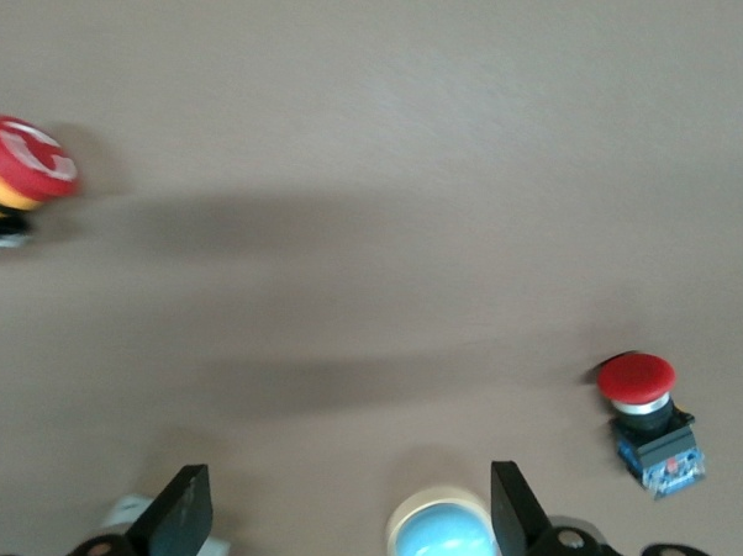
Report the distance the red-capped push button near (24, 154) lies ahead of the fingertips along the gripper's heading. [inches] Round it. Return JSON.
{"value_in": 2}

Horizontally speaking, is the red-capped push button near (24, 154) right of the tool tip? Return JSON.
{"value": false}

